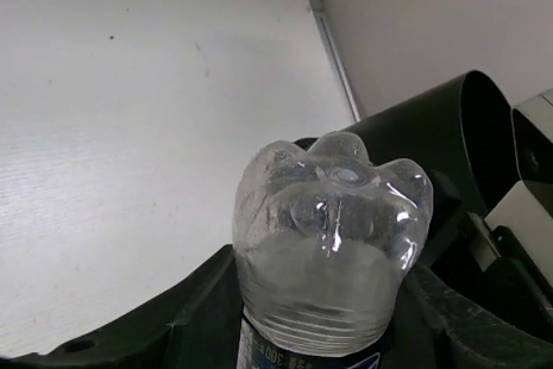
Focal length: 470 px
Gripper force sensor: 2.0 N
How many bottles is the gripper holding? One
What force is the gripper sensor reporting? 2.0 N
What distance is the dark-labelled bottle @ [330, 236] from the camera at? 0.130 meters.
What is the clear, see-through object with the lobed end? It is a plastic bottle, seen from its base end.
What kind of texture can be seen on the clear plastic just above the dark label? Horizontal ridges
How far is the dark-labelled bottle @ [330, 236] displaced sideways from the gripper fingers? 0.003 meters to the right.
